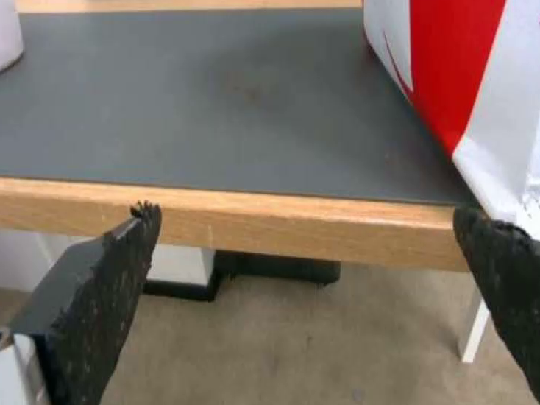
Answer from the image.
(1) Which lies at the greater depth: the spot at pixel (384, 91) or the bag located at (515, 64)?
Solution: The more distant is the spot at pixel (384, 91).
(2) The spot at pixel (79, 151) — depth?
Solution: Close to 269 millimeters.
(3) is the spot at pixel (531, 210) behind the spot at pixel (81, 107) depth-wise
Solution: No
(4) What's the depth to the spot at pixel (422, 31)?
Solution: 189 millimeters or so.
(5) how far away is the spot at pixel (281, 318) from the bag located at (515, 64)
Solution: Just about 1065 millimeters.
(6) the depth at the spot at pixel (329, 250)?
Solution: It's about 215 millimeters away.
(7) The spot at pixel (281, 318) — depth?
Solution: It's 1151 millimeters away.
